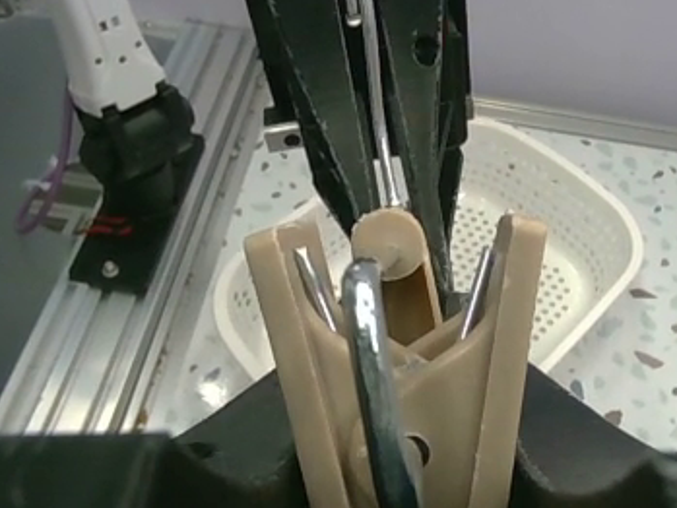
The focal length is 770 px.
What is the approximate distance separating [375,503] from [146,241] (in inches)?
26.16

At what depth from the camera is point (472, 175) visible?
30.01 inches

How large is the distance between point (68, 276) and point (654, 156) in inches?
24.73

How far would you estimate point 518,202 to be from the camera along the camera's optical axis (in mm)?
753

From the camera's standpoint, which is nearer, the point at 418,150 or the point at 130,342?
the point at 418,150

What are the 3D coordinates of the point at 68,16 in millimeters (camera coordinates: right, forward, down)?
(-197, 573, -175)

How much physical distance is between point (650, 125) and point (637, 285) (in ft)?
0.918

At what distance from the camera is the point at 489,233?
0.748 meters

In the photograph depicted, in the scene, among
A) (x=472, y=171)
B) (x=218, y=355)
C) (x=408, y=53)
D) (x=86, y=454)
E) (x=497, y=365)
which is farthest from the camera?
(x=472, y=171)

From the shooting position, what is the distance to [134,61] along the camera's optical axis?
24.21 inches

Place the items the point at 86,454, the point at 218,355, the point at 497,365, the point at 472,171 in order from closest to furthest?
the point at 86,454, the point at 497,365, the point at 218,355, the point at 472,171

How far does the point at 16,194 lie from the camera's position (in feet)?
2.465

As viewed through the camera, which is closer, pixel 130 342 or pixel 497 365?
pixel 497 365

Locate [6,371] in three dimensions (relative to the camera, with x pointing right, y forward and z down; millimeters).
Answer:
(-263, 642, 93)

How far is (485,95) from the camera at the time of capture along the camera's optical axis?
0.931 metres

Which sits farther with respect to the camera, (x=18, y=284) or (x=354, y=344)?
(x=18, y=284)

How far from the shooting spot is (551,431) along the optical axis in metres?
0.079

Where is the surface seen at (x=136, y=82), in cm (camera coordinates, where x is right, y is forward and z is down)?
(-16.0, 62.3, -13.8)

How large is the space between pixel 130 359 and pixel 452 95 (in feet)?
1.523

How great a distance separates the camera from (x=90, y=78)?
60.1cm

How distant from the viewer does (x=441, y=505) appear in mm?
81

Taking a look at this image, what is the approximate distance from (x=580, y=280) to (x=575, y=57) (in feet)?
1.007

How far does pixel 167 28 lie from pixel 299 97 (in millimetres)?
757
